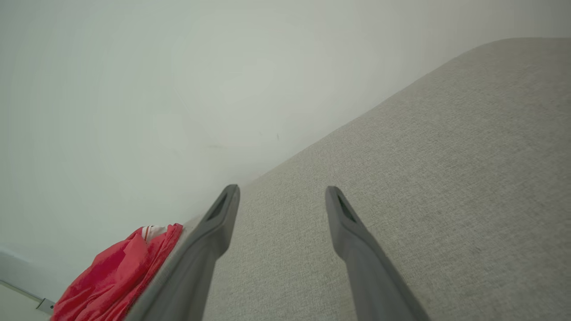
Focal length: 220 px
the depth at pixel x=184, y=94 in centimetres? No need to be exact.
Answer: Around 54 centimetres.
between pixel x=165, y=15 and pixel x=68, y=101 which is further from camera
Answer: Pixel x=68, y=101.
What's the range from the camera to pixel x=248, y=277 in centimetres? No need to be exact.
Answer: Around 24 centimetres.
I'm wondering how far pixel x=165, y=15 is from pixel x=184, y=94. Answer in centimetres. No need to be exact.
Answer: Around 17 centimetres.
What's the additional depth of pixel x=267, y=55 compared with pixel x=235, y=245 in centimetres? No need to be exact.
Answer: Around 20 centimetres.
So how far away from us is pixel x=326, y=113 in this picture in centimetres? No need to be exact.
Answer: Around 56 centimetres.
